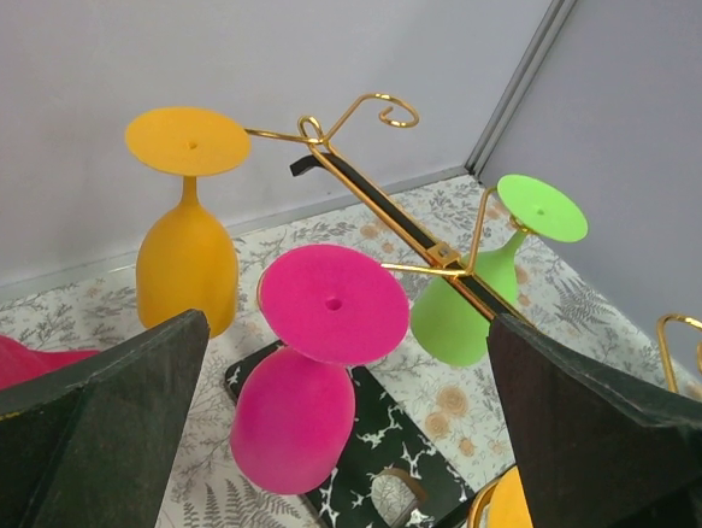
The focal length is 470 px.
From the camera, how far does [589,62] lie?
0.744 m

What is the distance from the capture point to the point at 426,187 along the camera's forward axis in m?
0.848

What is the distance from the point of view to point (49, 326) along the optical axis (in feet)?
1.614

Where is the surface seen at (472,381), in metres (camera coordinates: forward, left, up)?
(0.582, -0.152, -0.146)

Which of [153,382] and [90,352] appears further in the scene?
[90,352]

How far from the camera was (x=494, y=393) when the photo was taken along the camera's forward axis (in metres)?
0.580

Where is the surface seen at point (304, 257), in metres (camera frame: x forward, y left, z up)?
(0.247, 0.025, 0.003)

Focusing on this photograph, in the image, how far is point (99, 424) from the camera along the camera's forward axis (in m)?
0.089

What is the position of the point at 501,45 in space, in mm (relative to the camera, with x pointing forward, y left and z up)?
(743, -241, 350)

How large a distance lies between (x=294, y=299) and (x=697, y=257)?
0.735 metres

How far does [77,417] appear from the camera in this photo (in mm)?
82

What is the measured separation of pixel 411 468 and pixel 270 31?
0.471m

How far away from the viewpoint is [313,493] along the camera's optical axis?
43.0cm

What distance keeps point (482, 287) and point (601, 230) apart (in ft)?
2.099

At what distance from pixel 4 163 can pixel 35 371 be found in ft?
0.629

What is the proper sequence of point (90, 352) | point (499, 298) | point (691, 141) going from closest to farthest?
point (499, 298) < point (90, 352) < point (691, 141)

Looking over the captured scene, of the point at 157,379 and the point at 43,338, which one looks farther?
the point at 43,338

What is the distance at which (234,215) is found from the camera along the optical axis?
662 mm

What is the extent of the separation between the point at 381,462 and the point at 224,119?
1.147ft

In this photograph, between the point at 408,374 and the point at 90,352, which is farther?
the point at 408,374

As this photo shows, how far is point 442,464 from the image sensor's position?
0.479m

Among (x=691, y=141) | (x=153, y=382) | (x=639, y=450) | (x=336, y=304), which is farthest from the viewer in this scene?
(x=691, y=141)

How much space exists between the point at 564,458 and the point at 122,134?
498mm
